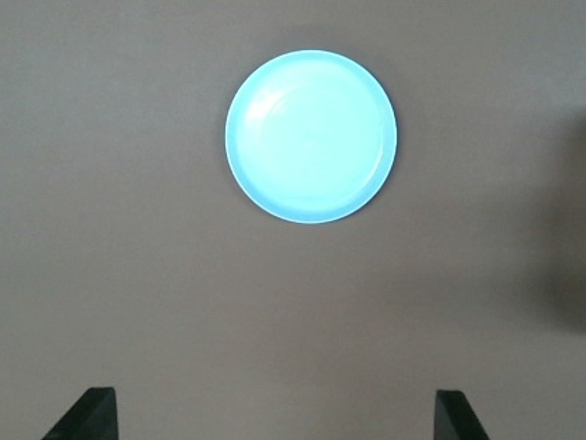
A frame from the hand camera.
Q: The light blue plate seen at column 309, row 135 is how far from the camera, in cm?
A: 59.2 centimeters, roughly.
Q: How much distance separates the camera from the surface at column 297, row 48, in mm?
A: Roughly 587 millimeters from the viewpoint.
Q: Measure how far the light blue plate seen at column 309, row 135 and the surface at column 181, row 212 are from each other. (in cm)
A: approx 17.1 centimeters
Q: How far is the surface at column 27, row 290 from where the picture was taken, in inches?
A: Approximately 25.7 inches.
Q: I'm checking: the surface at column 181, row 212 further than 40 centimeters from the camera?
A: yes
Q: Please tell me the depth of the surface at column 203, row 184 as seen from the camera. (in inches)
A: About 24.3 inches.
